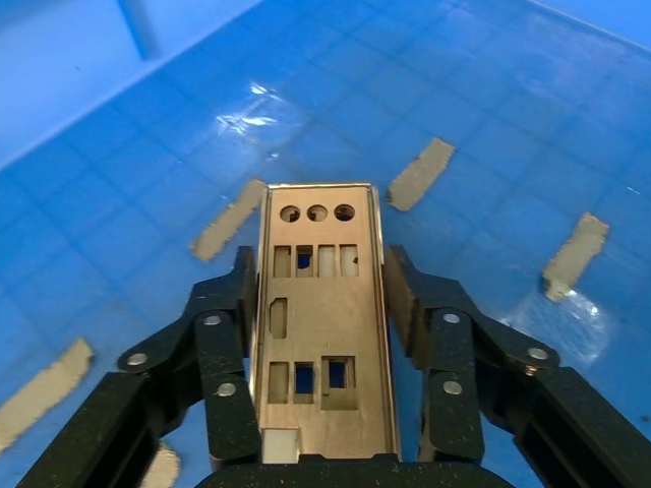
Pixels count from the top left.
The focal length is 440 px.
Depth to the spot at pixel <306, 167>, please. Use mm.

Approximately 241 mm.

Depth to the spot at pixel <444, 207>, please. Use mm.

Approximately 228 mm.

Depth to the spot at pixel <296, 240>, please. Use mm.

Approximately 179 mm.

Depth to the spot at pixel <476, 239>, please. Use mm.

Approximately 219 mm.

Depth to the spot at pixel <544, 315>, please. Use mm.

Approximately 199 mm.

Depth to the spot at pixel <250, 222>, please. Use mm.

Approximately 221 mm.

